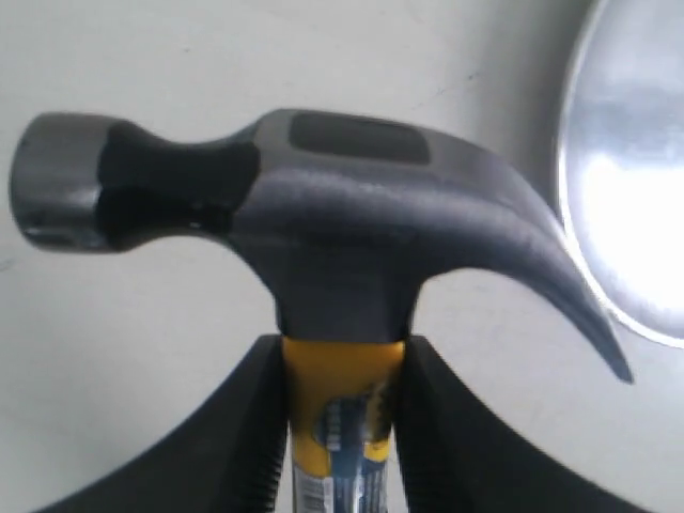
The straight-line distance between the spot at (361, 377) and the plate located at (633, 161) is 6.4 inches.
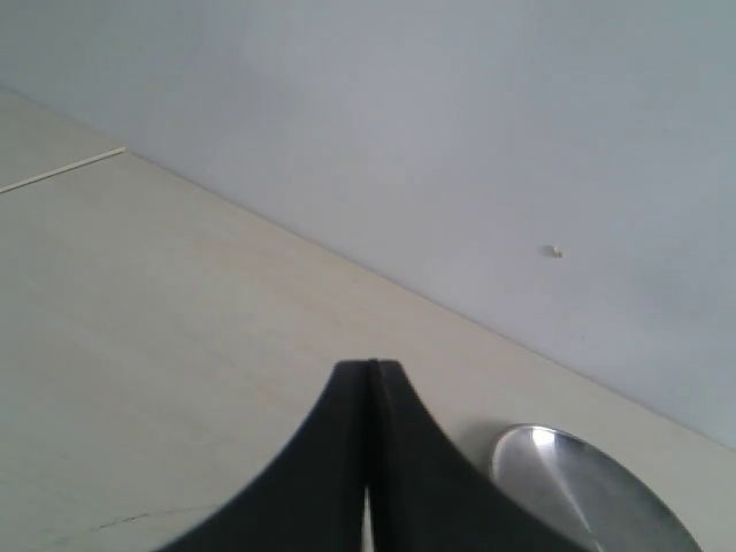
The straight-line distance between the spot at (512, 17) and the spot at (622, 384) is 17.3 inches.
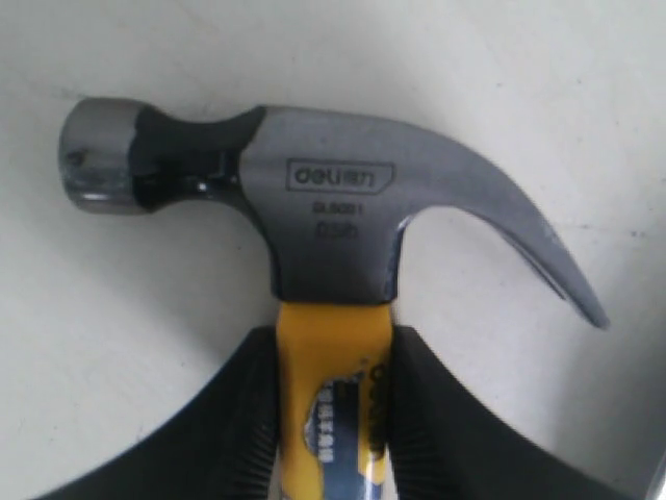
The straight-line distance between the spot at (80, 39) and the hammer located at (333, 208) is 2.7 inches.
